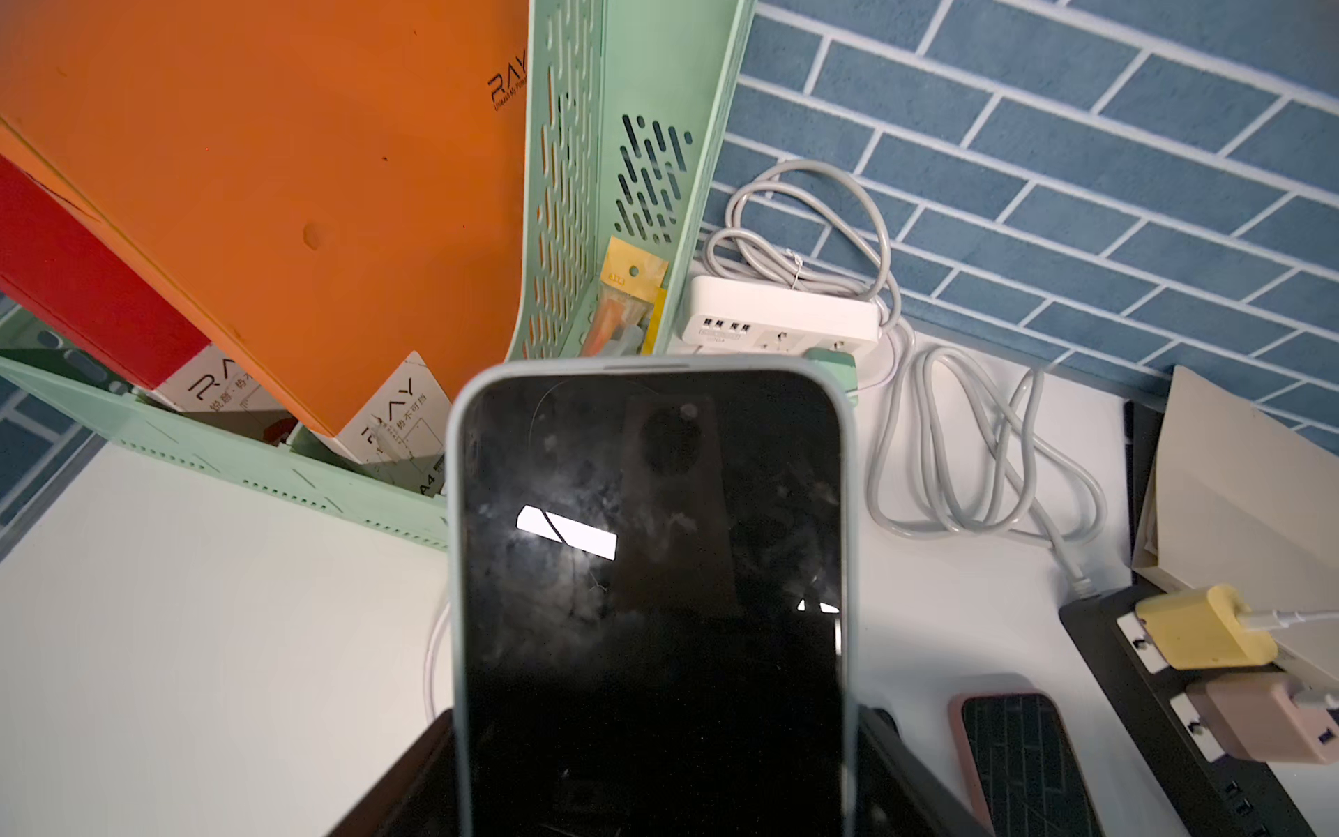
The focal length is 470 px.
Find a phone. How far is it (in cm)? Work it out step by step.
Pixel: (653, 501)
Edge pixels: (452, 598), (848, 596)
Apparent size = √((848 − 452)² + (598 − 596)²) = 396 px
Real size ≈ 6.9 cm
Distance = focal length × real size / apparent size = 470 × 6.9 / 396 = 8.2 cm
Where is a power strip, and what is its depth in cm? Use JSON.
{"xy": [741, 315], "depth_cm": 36.6}
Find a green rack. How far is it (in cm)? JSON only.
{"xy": [634, 65], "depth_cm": 28.5}
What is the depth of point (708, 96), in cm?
28.8
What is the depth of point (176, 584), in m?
0.28
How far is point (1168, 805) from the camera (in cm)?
29.7
